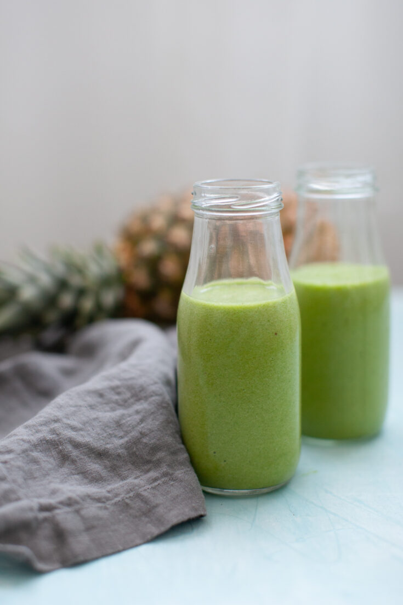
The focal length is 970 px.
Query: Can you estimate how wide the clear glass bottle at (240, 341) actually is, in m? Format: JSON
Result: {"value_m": 0.060}
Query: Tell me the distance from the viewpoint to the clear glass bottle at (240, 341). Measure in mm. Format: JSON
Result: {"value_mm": 480}
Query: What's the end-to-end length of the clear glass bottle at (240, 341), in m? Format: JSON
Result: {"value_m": 0.158}
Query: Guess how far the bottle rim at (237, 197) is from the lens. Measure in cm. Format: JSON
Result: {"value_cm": 48.2}
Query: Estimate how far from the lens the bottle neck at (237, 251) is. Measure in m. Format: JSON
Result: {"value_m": 0.489}
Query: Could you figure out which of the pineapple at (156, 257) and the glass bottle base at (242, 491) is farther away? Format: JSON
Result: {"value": "pineapple"}
